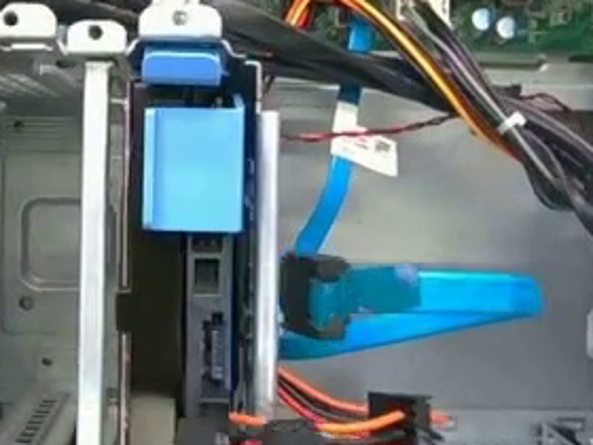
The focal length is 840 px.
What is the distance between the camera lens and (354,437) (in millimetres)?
197

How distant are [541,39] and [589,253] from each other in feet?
0.291

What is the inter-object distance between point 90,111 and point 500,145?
14.8cm

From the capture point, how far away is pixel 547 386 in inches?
14.00

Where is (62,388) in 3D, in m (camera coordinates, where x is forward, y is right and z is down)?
(0.328, -0.092, 0.065)

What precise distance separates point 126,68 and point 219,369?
69 mm

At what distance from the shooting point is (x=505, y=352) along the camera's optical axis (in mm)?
353

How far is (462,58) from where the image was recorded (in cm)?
27.5

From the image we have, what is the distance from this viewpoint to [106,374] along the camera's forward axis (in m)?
0.185

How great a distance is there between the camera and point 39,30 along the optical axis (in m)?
0.170

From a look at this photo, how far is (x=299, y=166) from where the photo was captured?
335 mm

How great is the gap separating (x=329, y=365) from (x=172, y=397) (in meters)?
0.166

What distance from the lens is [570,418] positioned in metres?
0.357

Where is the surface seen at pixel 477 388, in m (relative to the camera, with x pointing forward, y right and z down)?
(0.353, 0.070, 0.065)

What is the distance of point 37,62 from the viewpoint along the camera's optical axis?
20.1 centimetres

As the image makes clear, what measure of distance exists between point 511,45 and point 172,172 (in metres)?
0.196

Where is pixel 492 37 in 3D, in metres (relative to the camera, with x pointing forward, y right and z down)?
(0.326, 0.074, -0.071)
